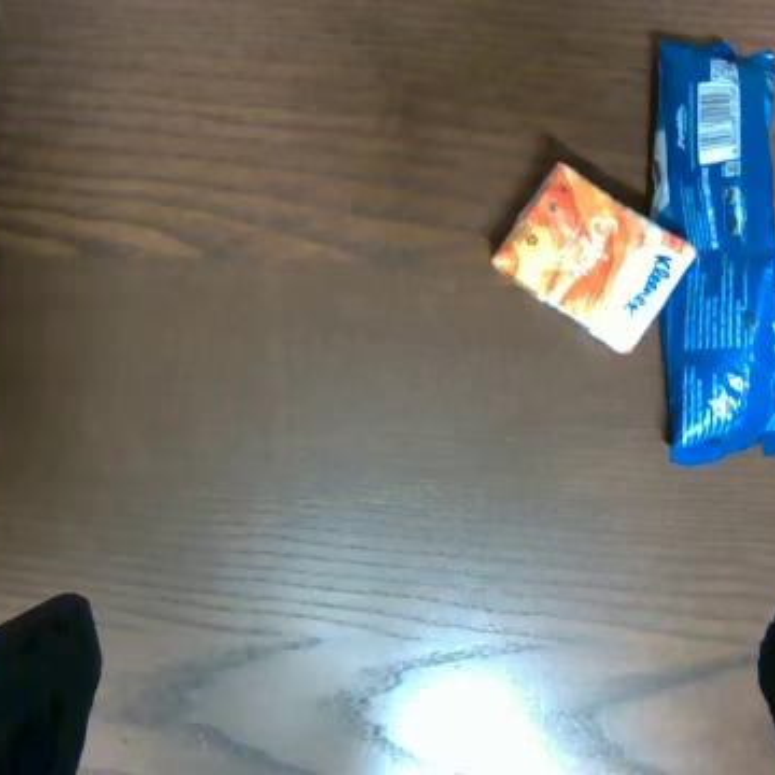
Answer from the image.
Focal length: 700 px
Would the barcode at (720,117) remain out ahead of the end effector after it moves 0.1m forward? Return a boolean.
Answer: true
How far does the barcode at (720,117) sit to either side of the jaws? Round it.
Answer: 13cm right
